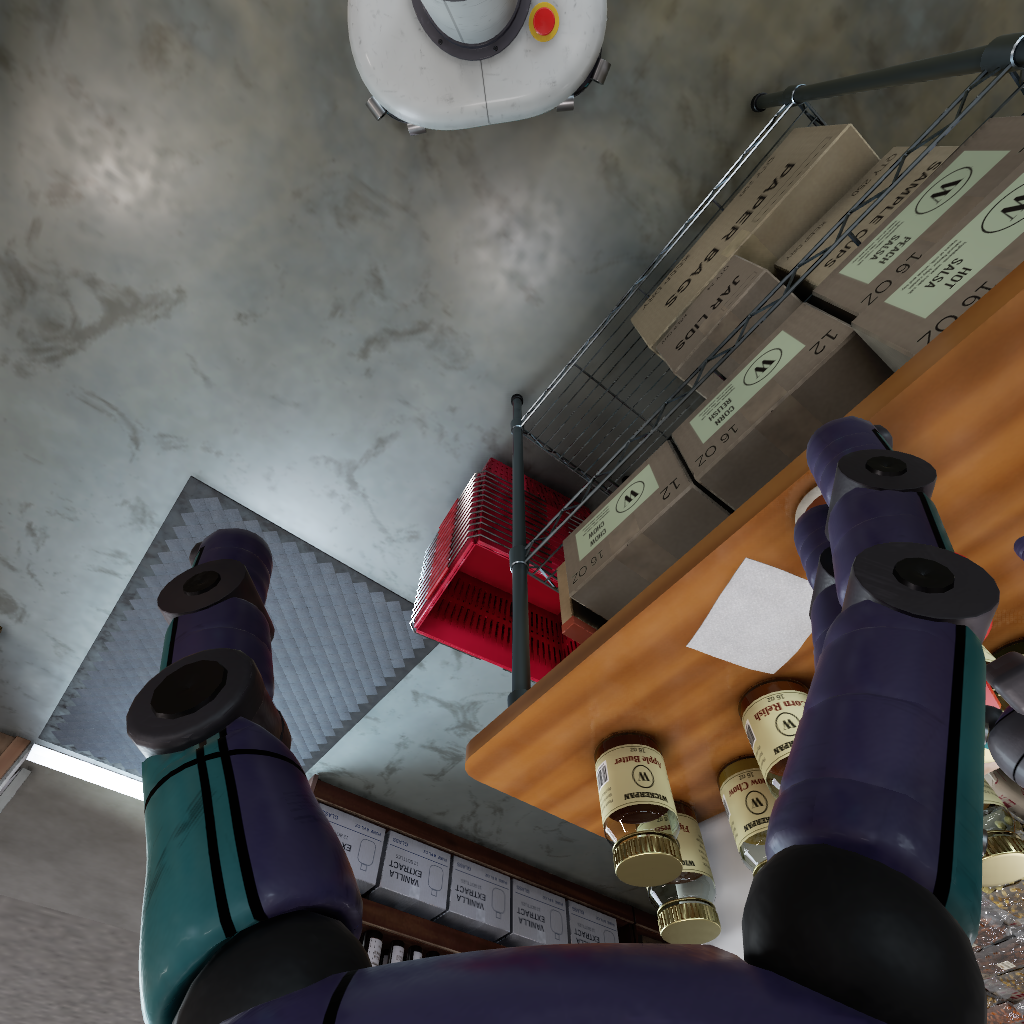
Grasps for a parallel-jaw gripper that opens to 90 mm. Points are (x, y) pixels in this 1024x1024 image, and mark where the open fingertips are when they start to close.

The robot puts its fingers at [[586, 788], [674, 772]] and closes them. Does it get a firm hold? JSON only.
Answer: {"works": true}

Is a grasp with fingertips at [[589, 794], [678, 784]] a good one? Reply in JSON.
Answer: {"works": true}

